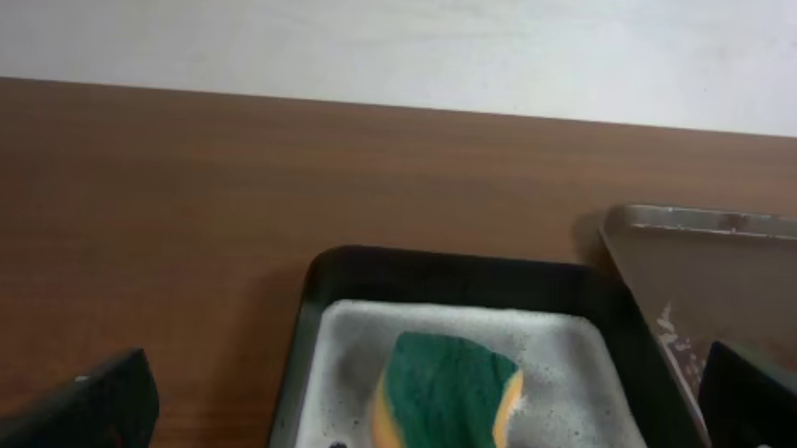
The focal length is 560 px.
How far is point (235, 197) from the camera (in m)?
0.435
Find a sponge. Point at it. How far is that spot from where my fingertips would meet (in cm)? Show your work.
Where the fingertips would meet: at (427, 375), depth ≈ 9.5 cm
Sponge: at (448, 392), depth ≈ 26.0 cm
Ahead = object depth − fingertip depth = 26.0 − 9.5 = 16.5 cm
Right of the fingertips ≈ 0.8 cm
Down from the fingertips ≈ 6.6 cm
Total distance = √(ahead² + right² + down²) = √(16.5² + 0.8² + 6.6²) = 17.8 cm
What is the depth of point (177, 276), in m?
0.352
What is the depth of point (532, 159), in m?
0.553
